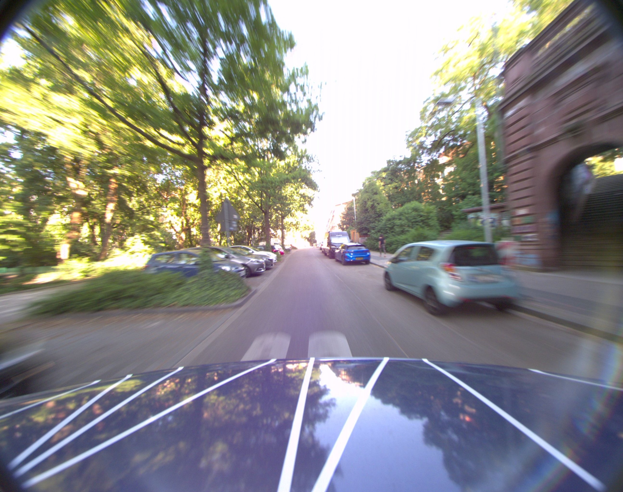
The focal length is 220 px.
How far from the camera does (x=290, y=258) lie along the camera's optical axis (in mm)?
22835

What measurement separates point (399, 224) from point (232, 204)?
21.6 metres

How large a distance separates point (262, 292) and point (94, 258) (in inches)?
592

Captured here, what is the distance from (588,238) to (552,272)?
13.4ft

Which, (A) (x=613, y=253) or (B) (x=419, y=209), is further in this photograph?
(B) (x=419, y=209)

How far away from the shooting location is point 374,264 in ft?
47.0

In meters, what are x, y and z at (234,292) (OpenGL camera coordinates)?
(-2.25, -1.26, -6.27)

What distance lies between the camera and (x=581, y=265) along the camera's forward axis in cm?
786

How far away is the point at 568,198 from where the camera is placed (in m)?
10.2

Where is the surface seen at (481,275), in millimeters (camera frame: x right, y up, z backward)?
(3107, -501, -4020)

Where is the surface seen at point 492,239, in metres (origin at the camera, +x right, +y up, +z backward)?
(8.50, 0.42, -10.35)

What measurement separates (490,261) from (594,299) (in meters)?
3.06

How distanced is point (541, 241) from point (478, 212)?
10492 millimetres

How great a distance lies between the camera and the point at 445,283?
13.4 ft

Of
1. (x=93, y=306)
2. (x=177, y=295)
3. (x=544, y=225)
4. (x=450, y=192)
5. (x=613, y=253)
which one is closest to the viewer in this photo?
(x=93, y=306)

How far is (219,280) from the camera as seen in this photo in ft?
21.8

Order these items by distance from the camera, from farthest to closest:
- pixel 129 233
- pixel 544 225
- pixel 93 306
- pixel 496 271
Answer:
pixel 129 233, pixel 544 225, pixel 93 306, pixel 496 271

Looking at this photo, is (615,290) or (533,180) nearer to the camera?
(615,290)

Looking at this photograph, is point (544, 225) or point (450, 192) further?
point (450, 192)

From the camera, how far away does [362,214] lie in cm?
2616

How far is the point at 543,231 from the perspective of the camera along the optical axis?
23.8ft

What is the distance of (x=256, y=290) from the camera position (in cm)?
810

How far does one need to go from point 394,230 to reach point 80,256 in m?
23.9
